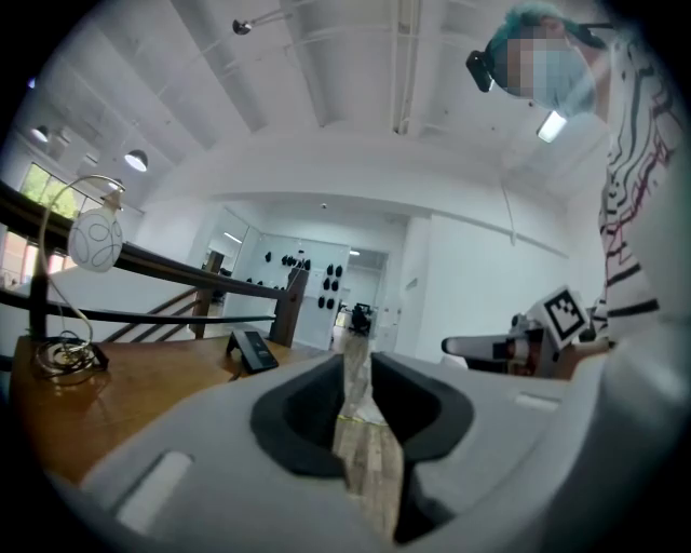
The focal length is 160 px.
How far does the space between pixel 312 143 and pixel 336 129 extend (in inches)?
18.03

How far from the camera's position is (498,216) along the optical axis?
1.498 m

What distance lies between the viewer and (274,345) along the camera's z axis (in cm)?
81.4

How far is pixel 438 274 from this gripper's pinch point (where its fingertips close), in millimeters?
1621

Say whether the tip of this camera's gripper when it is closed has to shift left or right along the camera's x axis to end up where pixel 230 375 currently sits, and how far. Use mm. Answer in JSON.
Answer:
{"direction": "left", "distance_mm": 402}

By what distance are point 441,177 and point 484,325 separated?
175.4 cm

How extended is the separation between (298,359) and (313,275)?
310.9 centimetres

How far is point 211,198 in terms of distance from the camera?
7.090ft

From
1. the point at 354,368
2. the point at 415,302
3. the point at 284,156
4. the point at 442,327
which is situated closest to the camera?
the point at 442,327

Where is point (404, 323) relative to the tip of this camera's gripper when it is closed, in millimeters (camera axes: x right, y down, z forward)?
(678, 608, 1978)

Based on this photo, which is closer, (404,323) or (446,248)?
(446,248)

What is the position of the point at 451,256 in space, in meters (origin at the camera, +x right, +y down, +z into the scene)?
(1.011, -0.185, 1.521)

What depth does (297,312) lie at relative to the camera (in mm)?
1626

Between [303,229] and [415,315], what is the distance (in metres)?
3.338

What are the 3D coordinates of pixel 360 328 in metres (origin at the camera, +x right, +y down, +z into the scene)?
(0.274, 2.212, 6.401)

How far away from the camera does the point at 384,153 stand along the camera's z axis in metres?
1.830

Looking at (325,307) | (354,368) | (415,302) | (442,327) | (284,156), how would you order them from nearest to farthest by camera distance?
(442,327) → (415,302) → (284,156) → (354,368) → (325,307)

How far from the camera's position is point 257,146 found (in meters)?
2.184

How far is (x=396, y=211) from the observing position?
1812 mm

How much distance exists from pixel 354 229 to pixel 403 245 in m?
1.219

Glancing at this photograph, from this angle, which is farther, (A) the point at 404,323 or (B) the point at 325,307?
(B) the point at 325,307

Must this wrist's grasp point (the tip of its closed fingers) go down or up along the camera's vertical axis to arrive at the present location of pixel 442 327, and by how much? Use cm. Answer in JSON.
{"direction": "down", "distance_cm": 45.4}

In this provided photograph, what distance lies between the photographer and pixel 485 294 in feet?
4.612

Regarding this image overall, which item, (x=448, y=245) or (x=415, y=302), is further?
(x=415, y=302)

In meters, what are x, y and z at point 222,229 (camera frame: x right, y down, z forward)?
(-3.263, -1.128, 3.363)

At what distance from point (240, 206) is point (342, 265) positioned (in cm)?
278.7

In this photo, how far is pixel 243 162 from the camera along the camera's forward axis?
6.948ft
